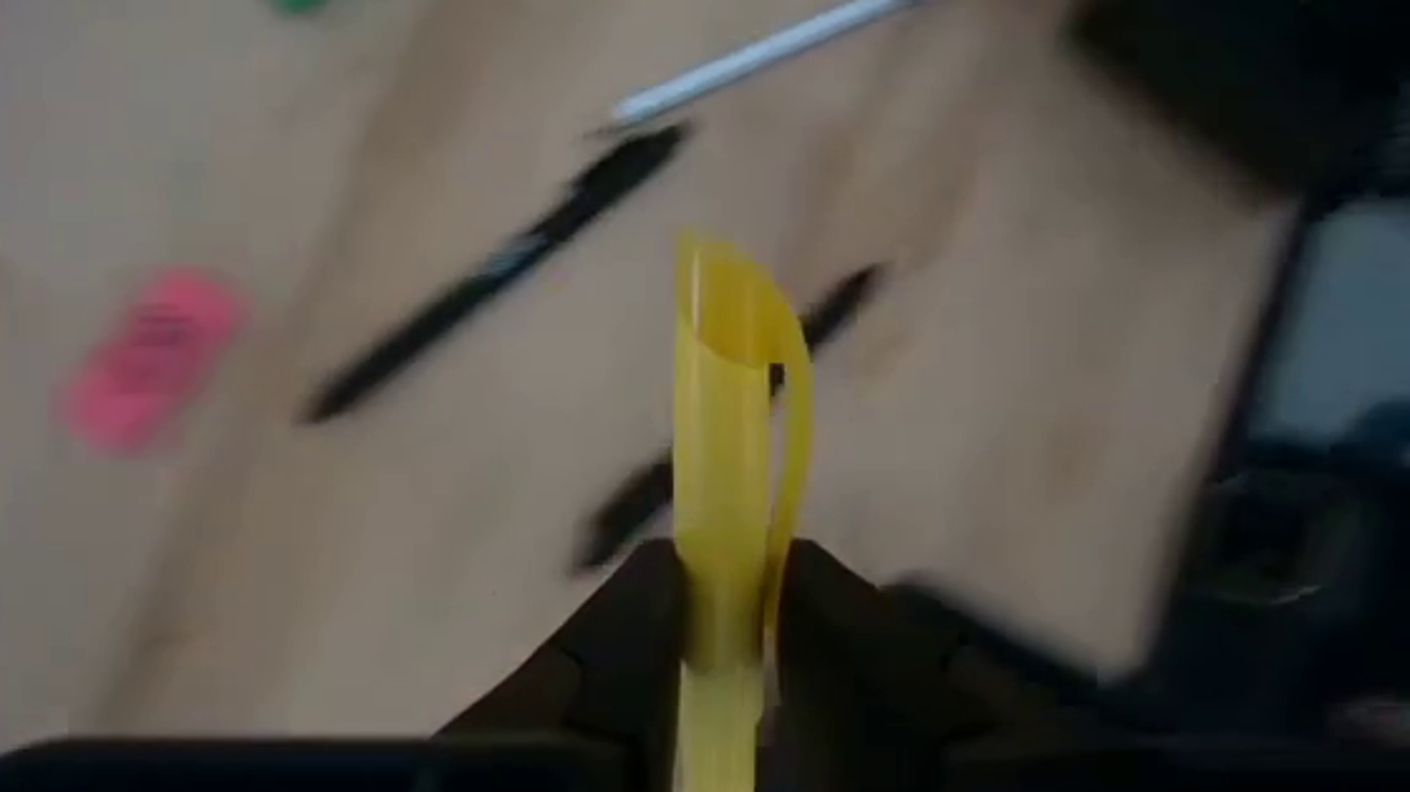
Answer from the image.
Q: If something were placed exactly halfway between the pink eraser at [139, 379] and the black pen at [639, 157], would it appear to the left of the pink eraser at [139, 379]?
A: No.
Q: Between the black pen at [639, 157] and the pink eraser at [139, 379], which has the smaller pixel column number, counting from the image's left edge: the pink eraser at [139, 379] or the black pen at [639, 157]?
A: The pink eraser.
